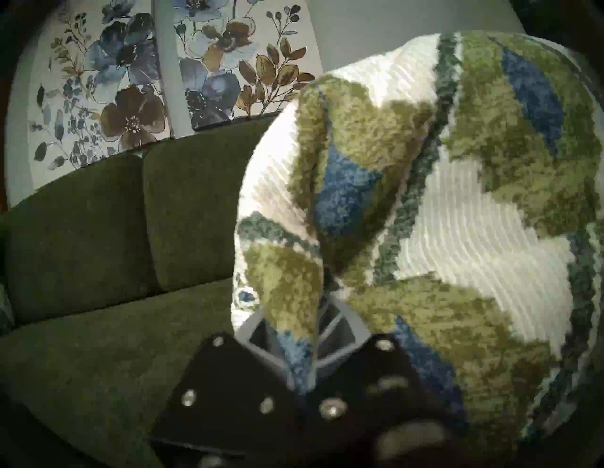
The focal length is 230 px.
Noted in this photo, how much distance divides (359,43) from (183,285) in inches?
50.25

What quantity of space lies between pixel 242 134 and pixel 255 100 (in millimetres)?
407

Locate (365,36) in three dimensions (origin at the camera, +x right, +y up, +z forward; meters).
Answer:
(0.318, 0.966, 0.983)

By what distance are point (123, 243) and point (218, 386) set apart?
66.3 cm

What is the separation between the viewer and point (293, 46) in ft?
3.015

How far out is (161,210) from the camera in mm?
596

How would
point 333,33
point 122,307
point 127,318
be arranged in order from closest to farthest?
point 127,318 → point 122,307 → point 333,33

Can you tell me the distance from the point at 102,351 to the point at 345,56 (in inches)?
53.84

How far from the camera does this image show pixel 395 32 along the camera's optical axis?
1.000 m

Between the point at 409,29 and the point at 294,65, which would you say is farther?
the point at 409,29

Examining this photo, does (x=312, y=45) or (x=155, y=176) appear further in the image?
(x=312, y=45)

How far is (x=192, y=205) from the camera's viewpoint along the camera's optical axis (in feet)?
1.934

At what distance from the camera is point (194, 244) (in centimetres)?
57.6

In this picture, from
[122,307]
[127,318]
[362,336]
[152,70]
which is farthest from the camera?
[152,70]

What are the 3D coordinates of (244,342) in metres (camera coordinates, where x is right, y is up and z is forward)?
(-0.020, -0.039, 0.080)

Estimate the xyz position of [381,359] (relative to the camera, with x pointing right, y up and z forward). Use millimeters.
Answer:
(26, -40, 69)

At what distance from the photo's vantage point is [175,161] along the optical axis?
618mm

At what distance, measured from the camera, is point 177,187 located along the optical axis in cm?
60.1

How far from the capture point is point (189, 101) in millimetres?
897

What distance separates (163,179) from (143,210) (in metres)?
0.104

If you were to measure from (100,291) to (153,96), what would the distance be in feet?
2.686

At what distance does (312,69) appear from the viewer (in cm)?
95.4
